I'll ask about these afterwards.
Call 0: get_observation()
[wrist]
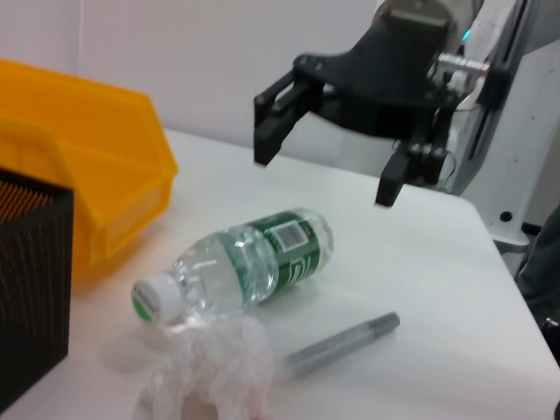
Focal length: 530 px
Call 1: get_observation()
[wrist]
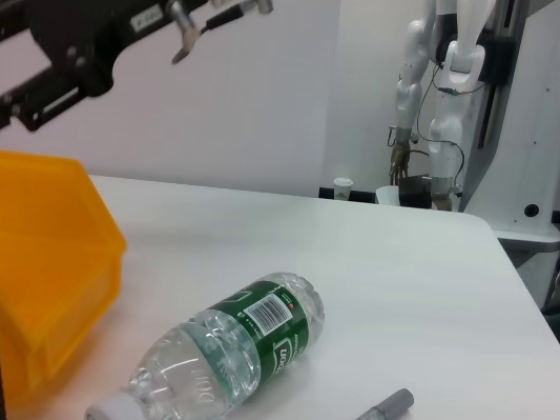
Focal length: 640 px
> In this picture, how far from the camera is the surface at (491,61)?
About 192.9 cm.
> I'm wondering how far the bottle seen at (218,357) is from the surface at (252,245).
About 27.6 cm.
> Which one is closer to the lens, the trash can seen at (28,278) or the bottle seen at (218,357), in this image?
The bottle.
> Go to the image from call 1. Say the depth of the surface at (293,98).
About 76.2 cm.
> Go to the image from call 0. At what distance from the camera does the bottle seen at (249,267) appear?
About 36.5 cm.
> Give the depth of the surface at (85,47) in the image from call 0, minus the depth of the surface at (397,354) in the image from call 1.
29.8 cm.
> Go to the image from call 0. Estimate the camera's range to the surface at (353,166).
About 263.5 cm.
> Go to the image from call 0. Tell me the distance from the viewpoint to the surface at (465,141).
About 197.0 cm.
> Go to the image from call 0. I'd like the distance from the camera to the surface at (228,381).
About 32.7 cm.
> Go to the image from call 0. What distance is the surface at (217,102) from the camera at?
About 78.4 cm.
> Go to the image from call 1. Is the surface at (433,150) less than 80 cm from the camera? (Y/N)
N.
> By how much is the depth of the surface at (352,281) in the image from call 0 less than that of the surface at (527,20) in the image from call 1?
140.4 cm.
